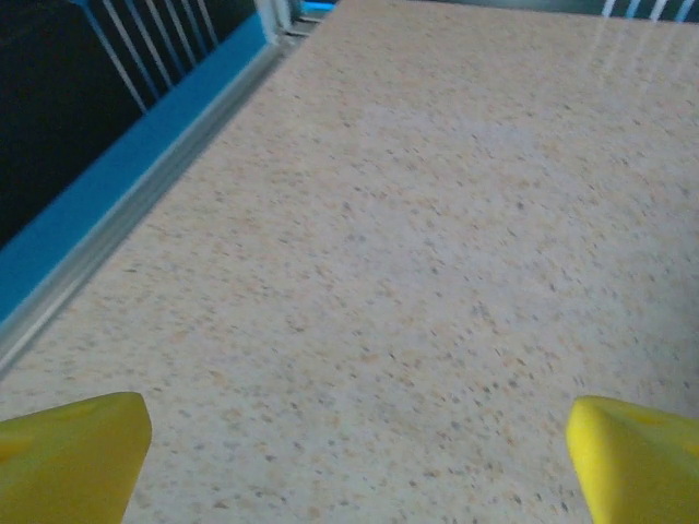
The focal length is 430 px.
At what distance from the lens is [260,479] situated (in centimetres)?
17.8

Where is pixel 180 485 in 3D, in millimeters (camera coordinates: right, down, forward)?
(-72, 95, 179)

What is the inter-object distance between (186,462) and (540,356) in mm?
166

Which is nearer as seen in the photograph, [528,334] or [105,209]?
[528,334]

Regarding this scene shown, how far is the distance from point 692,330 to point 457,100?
211mm

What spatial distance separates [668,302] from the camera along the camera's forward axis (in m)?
0.206

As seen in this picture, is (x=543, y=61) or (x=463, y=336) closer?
(x=463, y=336)

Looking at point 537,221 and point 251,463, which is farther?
point 537,221

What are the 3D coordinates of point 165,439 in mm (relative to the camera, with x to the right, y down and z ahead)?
(-83, 81, 191)

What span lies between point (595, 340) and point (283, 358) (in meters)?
0.149

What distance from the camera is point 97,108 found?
0.330m

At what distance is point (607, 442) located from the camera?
0.079 meters

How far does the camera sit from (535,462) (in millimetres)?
171

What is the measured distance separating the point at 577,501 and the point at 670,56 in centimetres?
33.9

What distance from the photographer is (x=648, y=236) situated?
0.230 meters

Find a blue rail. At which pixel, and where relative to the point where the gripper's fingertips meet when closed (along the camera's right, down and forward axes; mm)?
(119, 186), offset (-195, -98, 263)

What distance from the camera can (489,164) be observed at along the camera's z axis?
0.275 metres

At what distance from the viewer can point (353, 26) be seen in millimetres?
406
